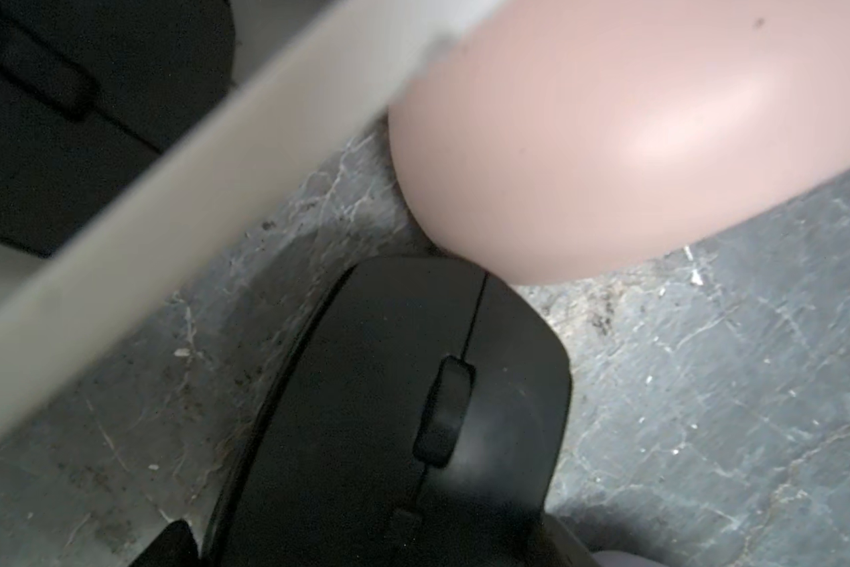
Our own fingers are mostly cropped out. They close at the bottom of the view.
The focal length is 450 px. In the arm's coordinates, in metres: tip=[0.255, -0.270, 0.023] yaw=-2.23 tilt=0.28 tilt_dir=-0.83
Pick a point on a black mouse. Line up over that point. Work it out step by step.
Black mouse: pixel (388, 455)
Going straight down, the gripper lands at: (362, 551)
Offset right in the image ≈ 0.004 m
Offset up in the image ≈ 0.027 m
Image right, in the arm's axes = (cos(yaw), sin(yaw)) = (cos(-2.23), sin(-2.23)) = (-0.612, -0.790)
Image up, in the arm's axes = (-sin(yaw), cos(yaw)) = (0.790, -0.612)
Move = offset right × image right + offset up × image up = 0.004 × (-0.612, -0.790) + 0.027 × (0.790, -0.612) = (0.019, -0.020) m
Goal = tip + move = (0.255, -0.270) + (0.019, -0.020) = (0.274, -0.290) m
Length of the move = √(0.019² + (-0.020)²) = 0.028 m
Lined up before moving (within 0.02 m)? 0.028 ≥ 0.02, so no
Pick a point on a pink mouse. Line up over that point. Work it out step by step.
Pink mouse: pixel (625, 120)
Going straight down, the gripper lands at: (362, 551)
Offset right in the image ≈ 0.033 m
Offset up in the image ≈ 0.078 m
Image right, in the arm's axes = (cos(yaw), sin(yaw)) = (cos(-2.23), sin(-2.23)) = (-0.612, -0.790)
Image up, in the arm's axes = (-sin(yaw), cos(yaw)) = (0.790, -0.612)
Move = offset right × image right + offset up × image up = 0.033 × (-0.612, -0.790) + 0.078 × (0.790, -0.612) = (0.041, -0.074) m
Goal = tip + move = (0.255, -0.270) + (0.041, -0.074) = (0.296, -0.344) m
Length of the move = √(0.041² + (-0.074)²) = 0.085 m
Lined up before moving (within 0.02 m)? 0.085 ≥ 0.02, so no
